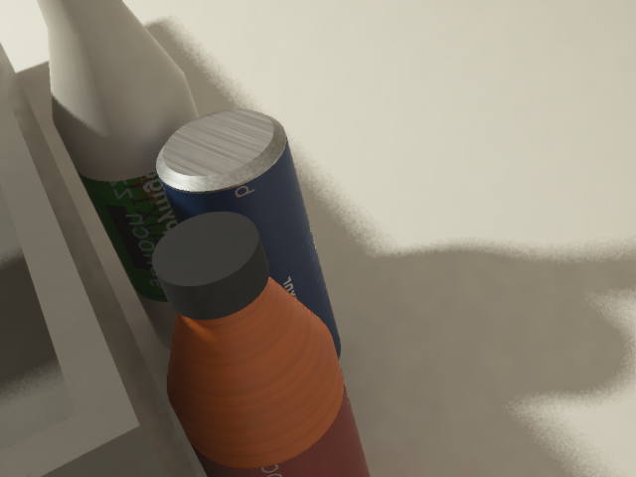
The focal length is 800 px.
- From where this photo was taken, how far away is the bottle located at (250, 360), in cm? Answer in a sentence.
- Along the camera's viewing axis, the bottle located at (250, 360) is 22.3 centimeters out.
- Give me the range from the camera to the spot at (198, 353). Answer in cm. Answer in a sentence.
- From where the picture was taken, the spot at (198, 353) is about 22.5 centimeters away.
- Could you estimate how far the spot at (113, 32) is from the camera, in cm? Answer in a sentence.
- The spot at (113, 32) appears at a camera distance of 31.5 centimeters.
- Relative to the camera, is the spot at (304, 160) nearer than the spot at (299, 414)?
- No.
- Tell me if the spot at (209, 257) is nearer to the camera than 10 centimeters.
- No.
